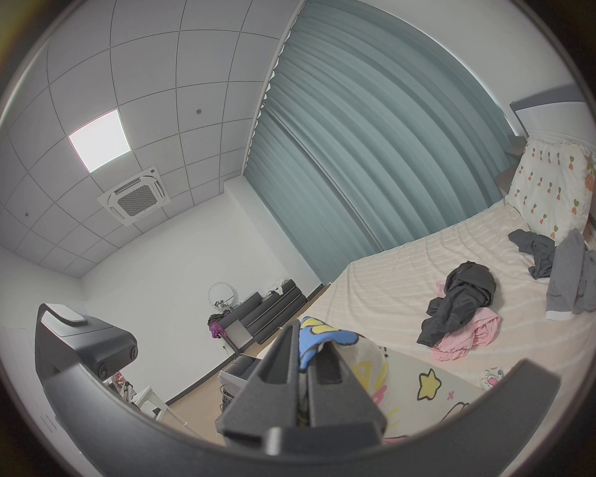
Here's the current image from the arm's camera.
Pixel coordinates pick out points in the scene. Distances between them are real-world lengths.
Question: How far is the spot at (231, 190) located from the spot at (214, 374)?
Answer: 11.6 feet.

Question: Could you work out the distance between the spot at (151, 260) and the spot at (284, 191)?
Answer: 9.2 feet.

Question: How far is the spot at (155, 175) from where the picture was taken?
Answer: 5.6 feet.

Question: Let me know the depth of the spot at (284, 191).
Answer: 8.4 feet.

